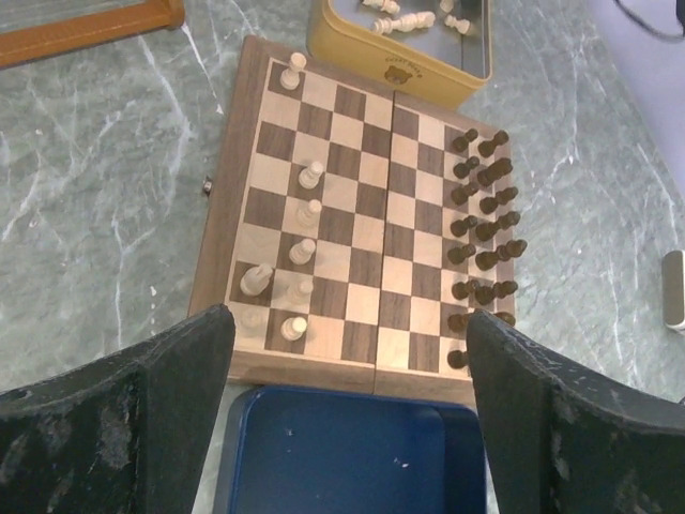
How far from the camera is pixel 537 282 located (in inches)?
19.18

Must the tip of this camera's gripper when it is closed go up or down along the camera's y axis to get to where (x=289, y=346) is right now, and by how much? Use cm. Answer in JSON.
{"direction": "down", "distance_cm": 4.7}

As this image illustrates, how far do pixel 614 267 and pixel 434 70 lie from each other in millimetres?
324

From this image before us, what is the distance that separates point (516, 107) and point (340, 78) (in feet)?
0.815

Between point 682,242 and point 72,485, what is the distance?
0.746 metres

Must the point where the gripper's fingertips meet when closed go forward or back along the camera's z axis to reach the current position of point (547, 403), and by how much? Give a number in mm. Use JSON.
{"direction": "back", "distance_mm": 69}

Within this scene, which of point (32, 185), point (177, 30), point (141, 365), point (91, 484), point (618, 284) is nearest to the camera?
point (91, 484)

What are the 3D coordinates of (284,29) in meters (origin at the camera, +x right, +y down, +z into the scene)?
(-0.056, -0.221, 0.453)

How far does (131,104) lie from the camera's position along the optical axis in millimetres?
374

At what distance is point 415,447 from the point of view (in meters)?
0.380

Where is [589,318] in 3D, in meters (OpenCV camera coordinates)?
(0.277, 0.069, 0.502)

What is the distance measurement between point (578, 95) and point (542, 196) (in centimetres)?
19.3

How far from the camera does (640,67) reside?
688 mm

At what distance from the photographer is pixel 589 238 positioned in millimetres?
539

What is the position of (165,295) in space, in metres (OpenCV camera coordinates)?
(-0.129, 0.028, 0.344)

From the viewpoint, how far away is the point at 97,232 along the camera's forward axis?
339mm

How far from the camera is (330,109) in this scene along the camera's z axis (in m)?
0.414

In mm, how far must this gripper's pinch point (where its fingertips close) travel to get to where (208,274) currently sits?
210

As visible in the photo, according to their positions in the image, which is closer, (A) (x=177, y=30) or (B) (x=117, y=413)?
(B) (x=117, y=413)

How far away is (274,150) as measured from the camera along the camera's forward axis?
382 millimetres

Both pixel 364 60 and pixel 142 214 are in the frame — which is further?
pixel 364 60

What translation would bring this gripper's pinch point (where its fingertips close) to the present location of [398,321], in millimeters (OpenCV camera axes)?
(45, 35, 232)

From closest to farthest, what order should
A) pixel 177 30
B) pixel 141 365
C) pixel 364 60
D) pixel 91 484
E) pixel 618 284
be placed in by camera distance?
pixel 91 484 → pixel 141 365 → pixel 177 30 → pixel 364 60 → pixel 618 284

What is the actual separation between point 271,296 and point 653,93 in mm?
689

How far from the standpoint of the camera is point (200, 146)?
0.386m

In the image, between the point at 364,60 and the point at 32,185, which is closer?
the point at 32,185

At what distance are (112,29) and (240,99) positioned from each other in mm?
104
